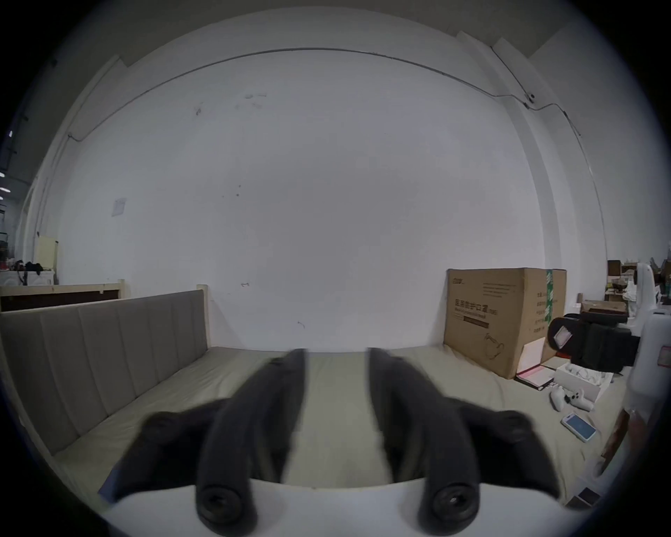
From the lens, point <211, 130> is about 106.7 centimeters away.
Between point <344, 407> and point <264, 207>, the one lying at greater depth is point <264, 207>.
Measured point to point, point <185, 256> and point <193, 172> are 60.0 centimeters apart.
